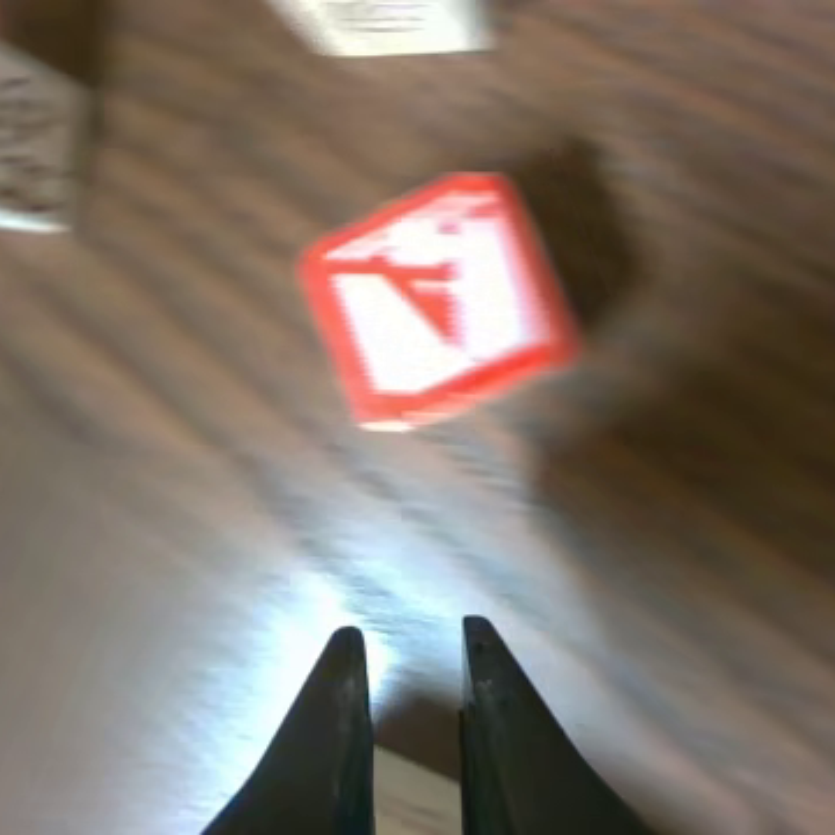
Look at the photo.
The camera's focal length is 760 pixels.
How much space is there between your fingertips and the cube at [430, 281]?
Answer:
5.4 centimeters
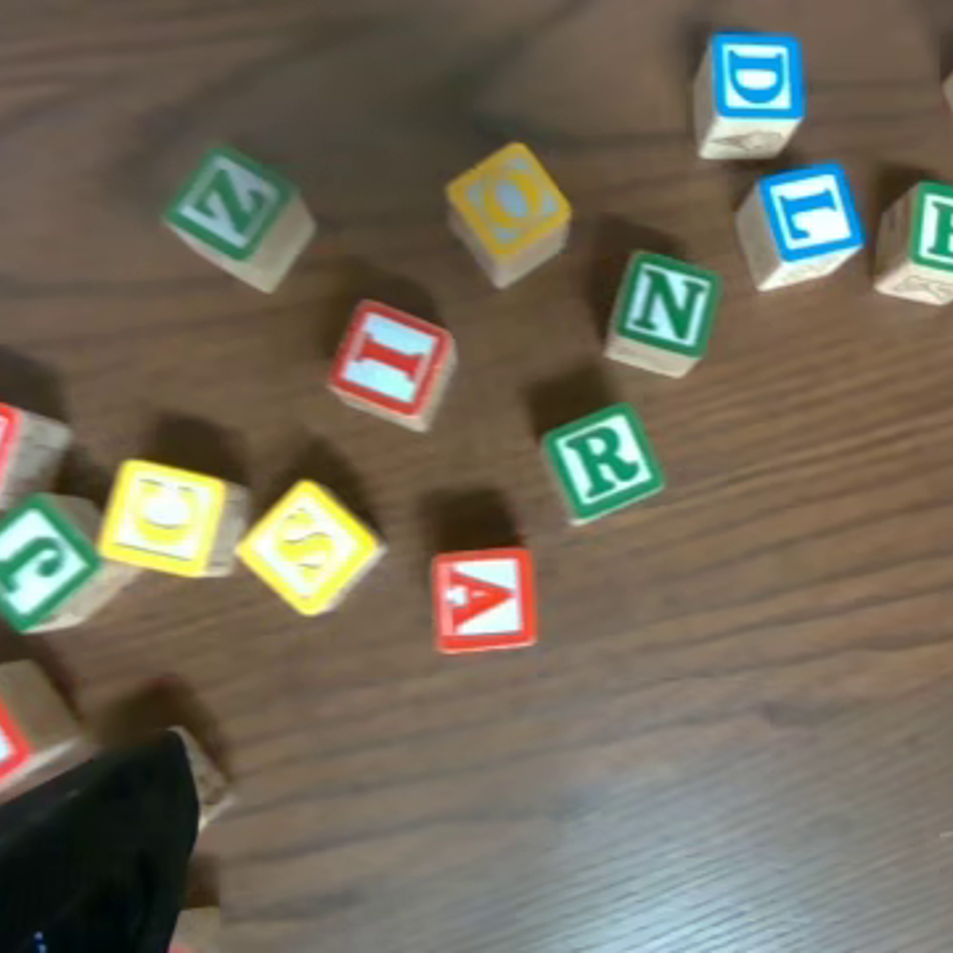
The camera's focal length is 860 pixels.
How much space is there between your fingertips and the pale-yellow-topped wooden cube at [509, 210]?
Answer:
21.3 centimeters
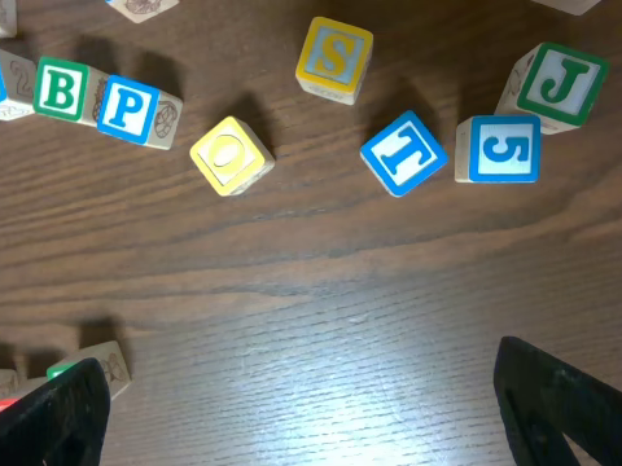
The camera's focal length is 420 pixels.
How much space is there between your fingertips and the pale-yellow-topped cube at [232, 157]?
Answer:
13.8 centimeters
